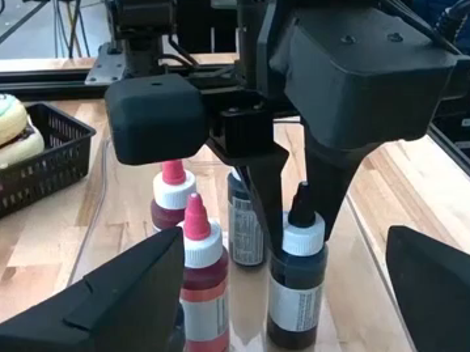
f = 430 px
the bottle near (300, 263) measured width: 3.2 centimeters.
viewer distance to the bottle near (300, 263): 23.9 centimeters.
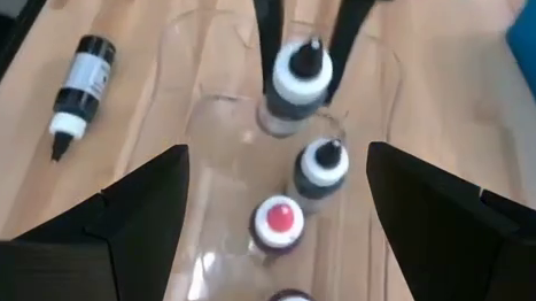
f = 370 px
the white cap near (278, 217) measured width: 2.8 centimeters.
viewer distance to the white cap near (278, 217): 20.7 centimeters.
